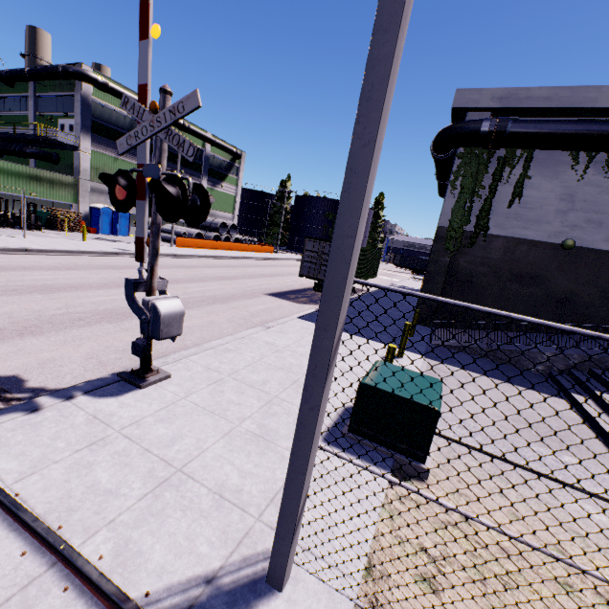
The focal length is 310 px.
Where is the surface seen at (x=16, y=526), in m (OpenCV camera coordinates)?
(-2.84, 2.19, 3.02)

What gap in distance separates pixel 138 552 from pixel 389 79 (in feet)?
14.9

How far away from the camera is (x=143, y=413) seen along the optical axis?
5.03m

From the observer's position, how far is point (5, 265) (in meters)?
13.5

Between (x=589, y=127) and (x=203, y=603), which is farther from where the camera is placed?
(x=589, y=127)

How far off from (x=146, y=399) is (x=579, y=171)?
57.4ft

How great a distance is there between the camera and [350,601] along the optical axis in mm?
2905

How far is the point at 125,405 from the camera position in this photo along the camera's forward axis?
5148 mm

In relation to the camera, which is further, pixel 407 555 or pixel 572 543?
pixel 572 543

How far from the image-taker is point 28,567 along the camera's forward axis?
2.71 m

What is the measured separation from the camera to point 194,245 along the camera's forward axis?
109 ft

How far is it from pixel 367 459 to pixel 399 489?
2.00 ft

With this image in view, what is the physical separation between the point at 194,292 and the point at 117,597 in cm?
1334

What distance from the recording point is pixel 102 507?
11.0ft

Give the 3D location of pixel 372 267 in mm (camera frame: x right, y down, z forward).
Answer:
(5631, -3037, 25236)

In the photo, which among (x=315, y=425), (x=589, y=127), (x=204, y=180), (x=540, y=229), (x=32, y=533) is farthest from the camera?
(x=204, y=180)

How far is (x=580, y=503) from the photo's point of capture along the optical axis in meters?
5.02

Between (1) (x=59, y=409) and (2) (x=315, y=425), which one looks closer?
(2) (x=315, y=425)

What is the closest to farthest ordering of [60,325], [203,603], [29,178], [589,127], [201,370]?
[203,603], [201,370], [60,325], [589,127], [29,178]

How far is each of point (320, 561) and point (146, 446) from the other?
2.73m

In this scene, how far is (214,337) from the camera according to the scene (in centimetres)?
962

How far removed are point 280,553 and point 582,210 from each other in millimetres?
16715

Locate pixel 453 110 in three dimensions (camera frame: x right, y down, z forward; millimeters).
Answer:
(6689, -8717, 13775)
